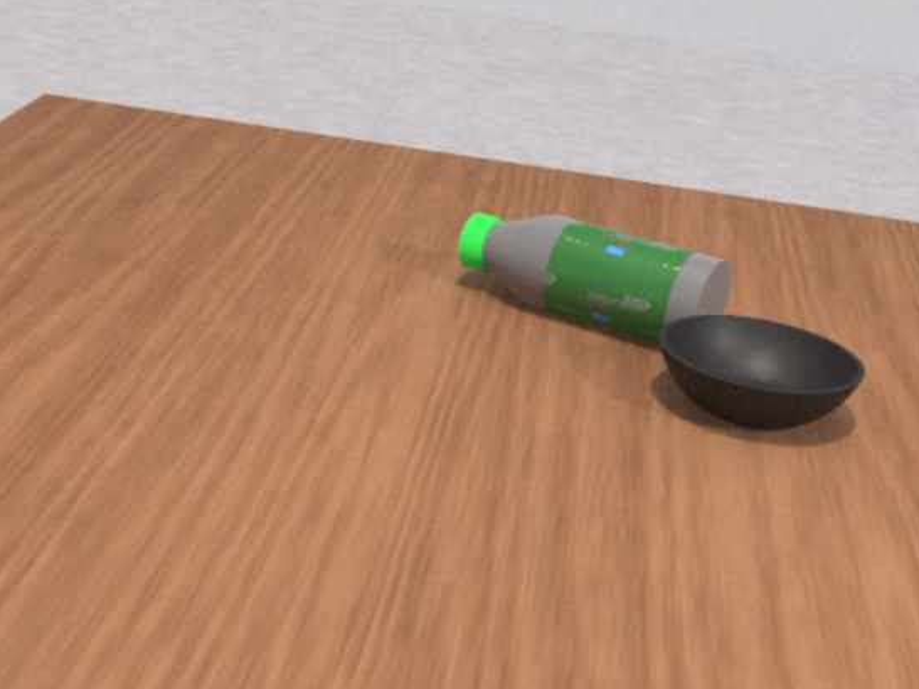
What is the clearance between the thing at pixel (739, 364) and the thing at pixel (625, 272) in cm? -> 0.7 cm.
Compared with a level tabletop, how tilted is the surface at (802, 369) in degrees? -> 52°.
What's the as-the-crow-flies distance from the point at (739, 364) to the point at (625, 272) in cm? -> 7.5 cm.
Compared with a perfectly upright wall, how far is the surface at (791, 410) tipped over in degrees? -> 31°.
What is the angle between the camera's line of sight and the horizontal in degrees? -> 21°.
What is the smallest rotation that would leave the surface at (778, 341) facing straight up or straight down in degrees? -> 64°.
